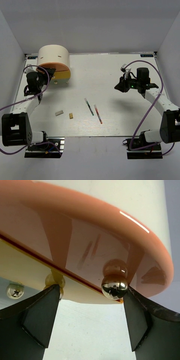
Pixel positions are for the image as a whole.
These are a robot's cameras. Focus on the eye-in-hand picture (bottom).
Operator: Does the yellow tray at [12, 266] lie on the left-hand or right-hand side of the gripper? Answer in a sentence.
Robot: From the hand's current position, the yellow tray at [12, 266] is to the left.
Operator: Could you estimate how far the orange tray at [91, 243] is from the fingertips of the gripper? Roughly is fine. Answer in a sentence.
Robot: Distance from the claw tips to the orange tray at [91, 243] is estimated at 7 cm.
